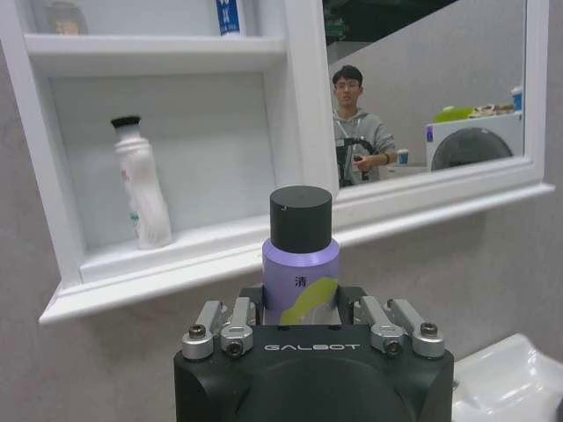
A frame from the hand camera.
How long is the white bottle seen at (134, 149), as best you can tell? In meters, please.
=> I'd say 0.146 meters.
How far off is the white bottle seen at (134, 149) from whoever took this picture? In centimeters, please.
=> I'd say 36.9 centimeters.
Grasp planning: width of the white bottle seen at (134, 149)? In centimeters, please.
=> That'd be about 3.5 centimeters.
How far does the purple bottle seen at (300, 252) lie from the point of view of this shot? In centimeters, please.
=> I'd say 17.8 centimeters.
